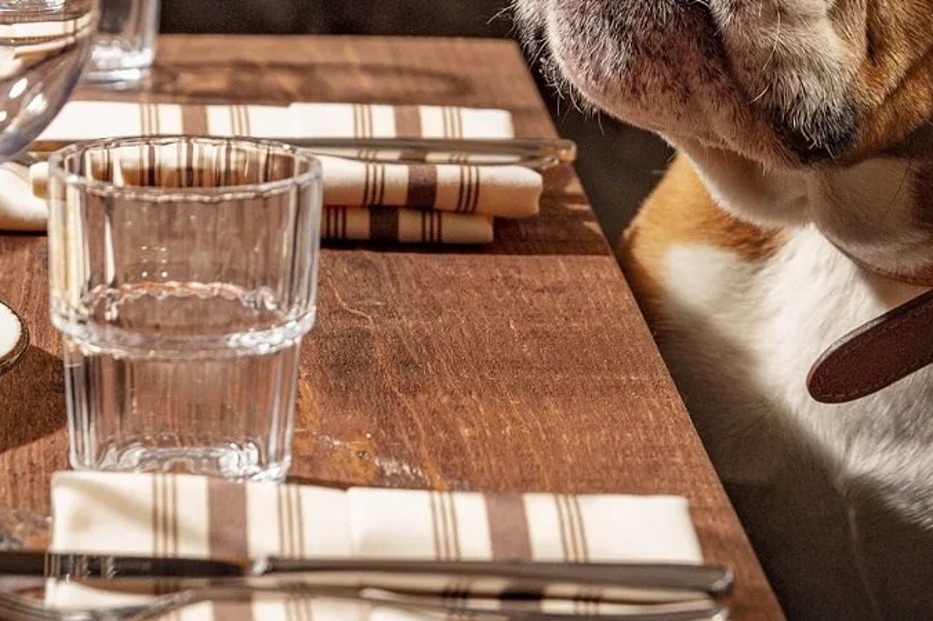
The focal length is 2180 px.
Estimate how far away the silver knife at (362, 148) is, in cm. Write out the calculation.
Edge pixels: (35, 152), (576, 152)
True size across the line of sight ≈ 31.7 cm
Apparent size = 576 - 35 = 541 px
Distance from the camera = focal length · true size / apparent size = 2180 · 31.7 / 541 = 127.7 cm
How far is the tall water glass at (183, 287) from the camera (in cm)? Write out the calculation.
Edge pixels: (187, 136), (190, 474)
True size across the line of sight ≈ 14.0 cm
Apparent size = √((190 - 187)² + (474 - 136)²) = 338 px
Distance from the camera = focal length · true size / apparent size = 2180 · 14.0 / 338 = 90.3 cm
